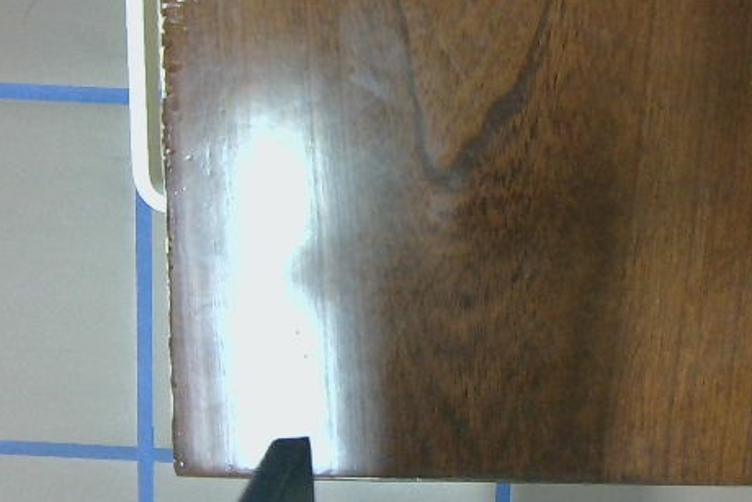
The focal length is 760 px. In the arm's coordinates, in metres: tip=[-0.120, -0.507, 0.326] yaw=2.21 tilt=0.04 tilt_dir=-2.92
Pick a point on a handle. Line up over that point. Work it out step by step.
Handle: at (144, 125)
Spot straight below the gripper: (509, 304)
Offset right in the image ≈ -0.156 m
Offset up in the image ≈ 0.071 m
Image right, in the arm's axes = (cos(yaw), sin(yaw)) = (cos(2.21), sin(2.21)) = (-0.597, 0.803)
Image up, in the arm's axes = (-sin(yaw), cos(yaw)) = (-0.803, -0.597)
Move = offset right × image right + offset up × image up = -0.156 × (-0.597, 0.803) + 0.071 × (-0.803, -0.597) = (0.036, -0.168) m
Goal = tip + move = (-0.120, -0.507) + (0.036, -0.168) = (-0.084, -0.675) m
Distance to move = √(0.036² + (-0.168)²) = 0.172 m
Lined up already (within 0.02 m)? 0.172 ≥ 0.02, so no
